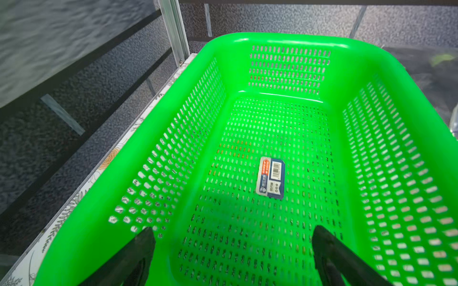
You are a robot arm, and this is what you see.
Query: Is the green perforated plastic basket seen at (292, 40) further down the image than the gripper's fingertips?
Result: No.
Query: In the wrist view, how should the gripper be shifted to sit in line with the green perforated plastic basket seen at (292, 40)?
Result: To line the gripper up with the green perforated plastic basket seen at (292, 40), it should move 99 millimeters right and 108 millimeters up.
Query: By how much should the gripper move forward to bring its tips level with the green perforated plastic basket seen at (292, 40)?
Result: Along where the gripper points, the separation between its tips and the green perforated plastic basket seen at (292, 40) is 238 millimeters.
